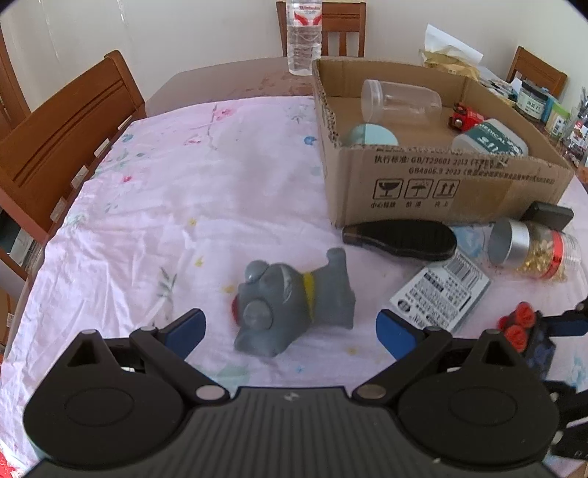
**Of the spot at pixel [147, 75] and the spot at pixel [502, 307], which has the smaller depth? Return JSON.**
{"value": "spot at pixel [502, 307]"}

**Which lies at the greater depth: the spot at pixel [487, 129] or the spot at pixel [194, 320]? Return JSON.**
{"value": "spot at pixel [487, 129]"}

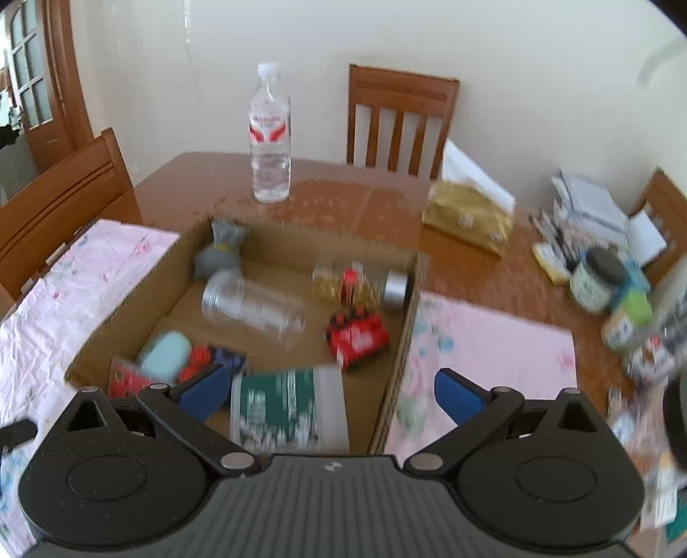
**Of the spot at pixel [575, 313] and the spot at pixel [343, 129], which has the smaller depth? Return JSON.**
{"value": "spot at pixel [575, 313]"}

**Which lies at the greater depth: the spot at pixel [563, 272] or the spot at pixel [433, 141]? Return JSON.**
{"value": "spot at pixel [433, 141]"}

